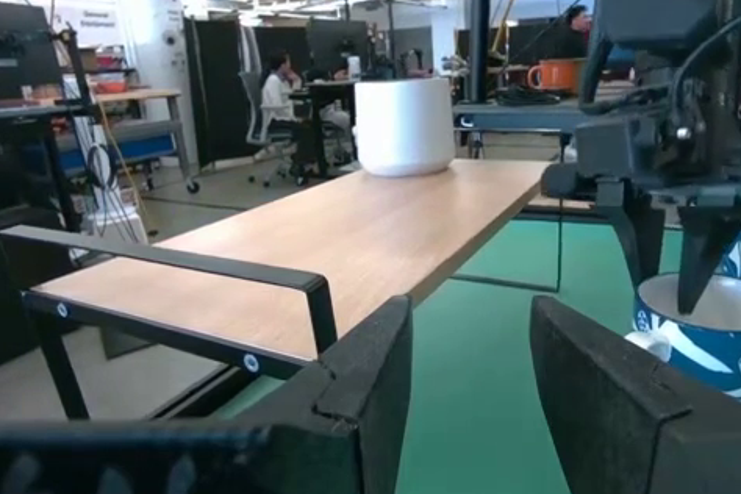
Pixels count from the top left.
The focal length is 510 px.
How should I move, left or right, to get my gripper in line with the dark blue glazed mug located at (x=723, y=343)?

right

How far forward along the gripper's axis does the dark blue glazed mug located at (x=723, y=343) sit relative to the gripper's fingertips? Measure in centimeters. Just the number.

13.3

